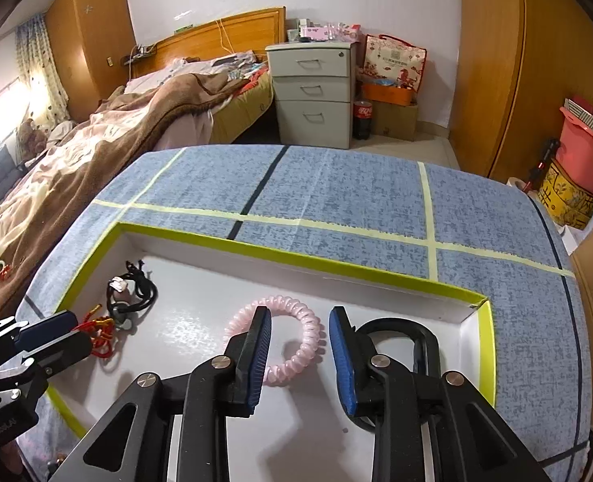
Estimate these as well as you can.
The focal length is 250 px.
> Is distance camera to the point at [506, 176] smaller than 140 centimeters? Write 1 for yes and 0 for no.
1
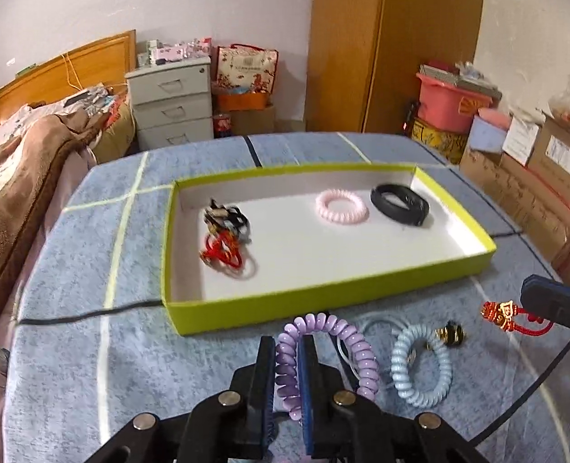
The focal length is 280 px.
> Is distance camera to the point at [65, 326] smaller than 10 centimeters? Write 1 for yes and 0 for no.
0
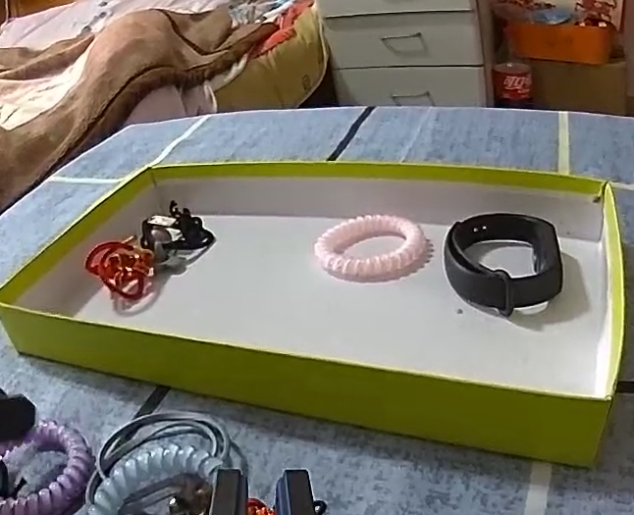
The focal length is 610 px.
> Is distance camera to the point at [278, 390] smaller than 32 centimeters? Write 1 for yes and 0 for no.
1
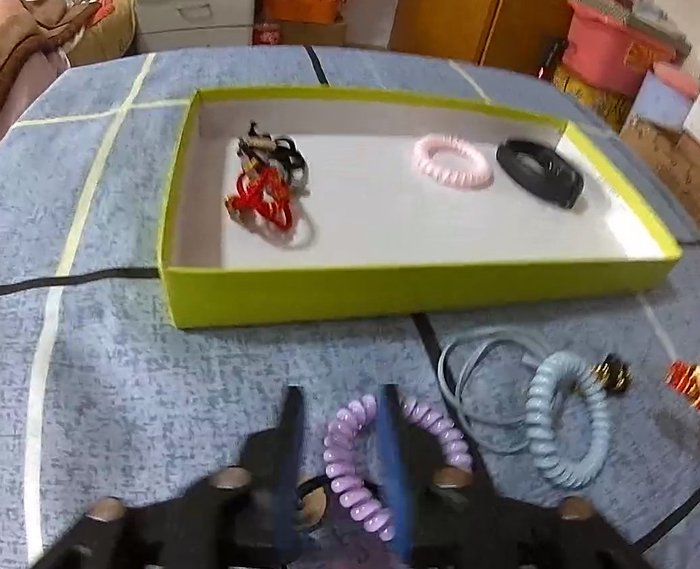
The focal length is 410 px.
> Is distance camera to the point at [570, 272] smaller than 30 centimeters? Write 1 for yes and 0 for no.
1
